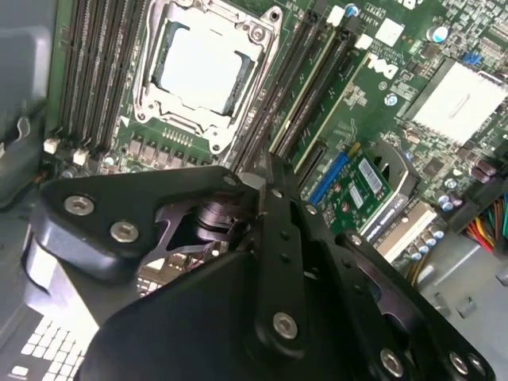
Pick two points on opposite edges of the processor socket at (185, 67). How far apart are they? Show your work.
Physical size: about 7.7 cm
Edge pixels: (141, 59), (261, 83)
Size in pixels = sqrt((261 - 141)^2 + (83 - 59)^2) = 122 px
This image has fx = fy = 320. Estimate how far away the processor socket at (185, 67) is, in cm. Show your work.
Depth = focal length * physical size / size in pixels = 320 * 7.7 / 122 = 20.2 cm
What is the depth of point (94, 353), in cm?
5.3
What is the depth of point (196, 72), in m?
0.196
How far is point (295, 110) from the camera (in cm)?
21.1
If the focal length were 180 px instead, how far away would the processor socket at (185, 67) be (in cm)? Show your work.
Depth = focal length * physical size / size in pixels = 180 * 7.7 / 122 = 11.4 cm
